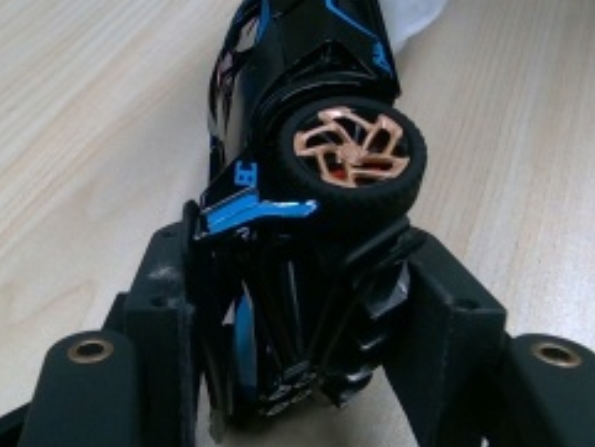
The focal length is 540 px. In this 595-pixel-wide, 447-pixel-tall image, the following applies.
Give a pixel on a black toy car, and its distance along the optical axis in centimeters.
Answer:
(299,164), 6.8 centimeters

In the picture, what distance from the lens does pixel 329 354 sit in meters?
0.078

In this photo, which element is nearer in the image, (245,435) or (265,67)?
(265,67)

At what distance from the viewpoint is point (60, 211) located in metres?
0.157

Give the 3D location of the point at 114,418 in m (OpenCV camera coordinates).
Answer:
(-0.020, 0.021, 0.056)

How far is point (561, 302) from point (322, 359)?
0.282 ft

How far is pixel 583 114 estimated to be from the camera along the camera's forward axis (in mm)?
181

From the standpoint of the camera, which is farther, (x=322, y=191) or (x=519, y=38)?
(x=519, y=38)

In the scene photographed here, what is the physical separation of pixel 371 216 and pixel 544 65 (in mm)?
159

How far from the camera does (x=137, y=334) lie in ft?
0.229

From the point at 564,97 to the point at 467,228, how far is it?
0.068 meters

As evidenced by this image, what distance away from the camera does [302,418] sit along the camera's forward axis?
12.0 cm

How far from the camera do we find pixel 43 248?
149 mm

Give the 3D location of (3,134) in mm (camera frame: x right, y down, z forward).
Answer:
(-104, -31, 179)

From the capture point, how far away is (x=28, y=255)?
0.148 m

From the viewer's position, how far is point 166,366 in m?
0.072

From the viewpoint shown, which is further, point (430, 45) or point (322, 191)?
point (430, 45)

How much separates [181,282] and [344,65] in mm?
41
